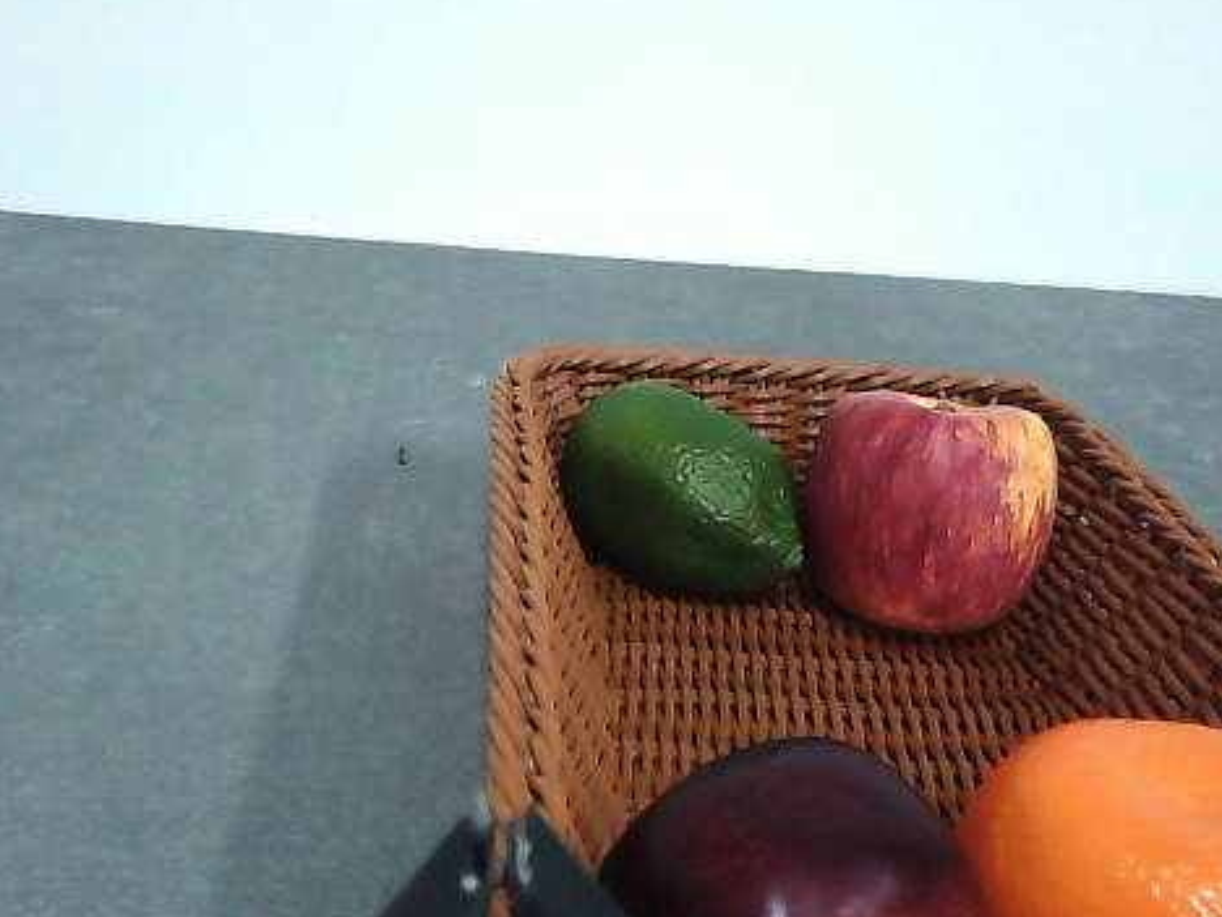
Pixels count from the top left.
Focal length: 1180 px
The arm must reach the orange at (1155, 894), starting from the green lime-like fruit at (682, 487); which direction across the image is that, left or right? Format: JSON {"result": "right"}
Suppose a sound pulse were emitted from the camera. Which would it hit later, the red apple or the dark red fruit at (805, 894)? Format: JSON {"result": "the red apple"}
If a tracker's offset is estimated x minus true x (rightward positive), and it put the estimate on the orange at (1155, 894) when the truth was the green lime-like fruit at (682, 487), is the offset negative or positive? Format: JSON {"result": "positive"}
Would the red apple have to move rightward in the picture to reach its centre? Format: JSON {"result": "no"}
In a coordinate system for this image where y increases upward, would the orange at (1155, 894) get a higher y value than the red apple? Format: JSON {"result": "no"}
